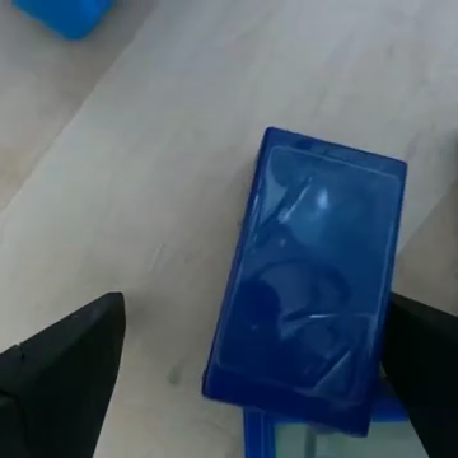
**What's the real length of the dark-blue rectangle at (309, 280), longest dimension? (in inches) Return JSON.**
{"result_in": 2.3}

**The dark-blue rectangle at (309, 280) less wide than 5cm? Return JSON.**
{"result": true}

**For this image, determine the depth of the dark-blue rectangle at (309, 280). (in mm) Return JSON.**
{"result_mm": 88}

